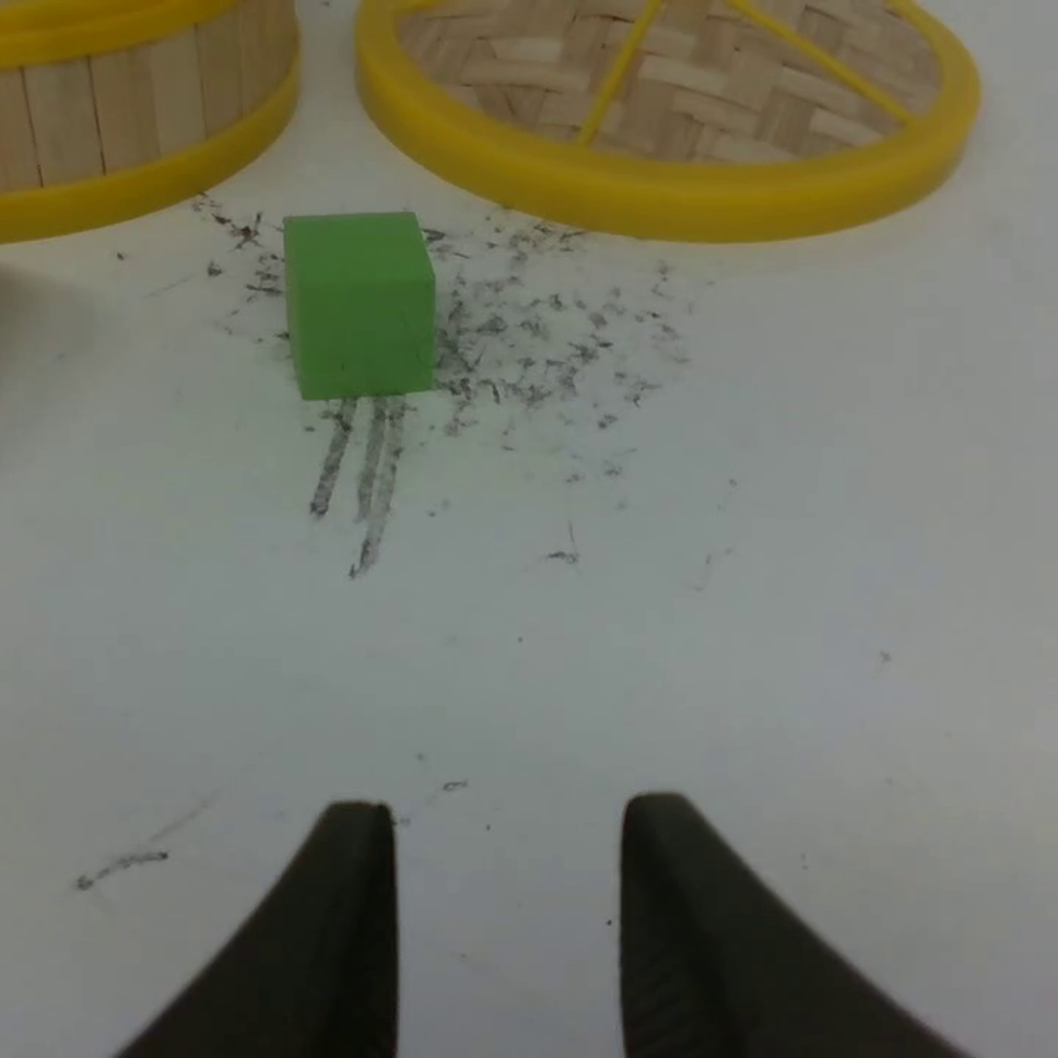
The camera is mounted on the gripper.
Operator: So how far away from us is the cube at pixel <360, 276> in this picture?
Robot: 12.8 inches.
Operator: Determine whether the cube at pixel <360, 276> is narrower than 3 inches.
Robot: Yes.
